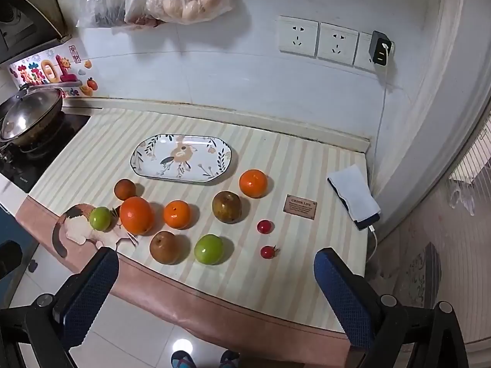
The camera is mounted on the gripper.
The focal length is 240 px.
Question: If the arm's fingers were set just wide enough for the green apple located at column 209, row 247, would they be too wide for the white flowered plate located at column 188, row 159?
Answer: No.

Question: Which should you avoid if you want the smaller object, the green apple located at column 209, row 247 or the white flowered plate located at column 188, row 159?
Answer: The white flowered plate.

